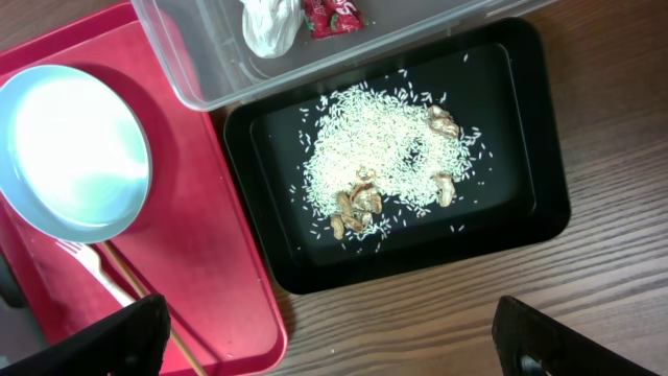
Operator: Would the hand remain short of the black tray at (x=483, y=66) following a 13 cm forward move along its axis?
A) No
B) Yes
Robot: B
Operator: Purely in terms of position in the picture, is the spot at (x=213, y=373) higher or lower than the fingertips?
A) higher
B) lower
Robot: B
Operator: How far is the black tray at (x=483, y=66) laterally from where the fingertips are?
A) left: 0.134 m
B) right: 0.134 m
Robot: B
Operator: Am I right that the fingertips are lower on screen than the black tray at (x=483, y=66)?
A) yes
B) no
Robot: A
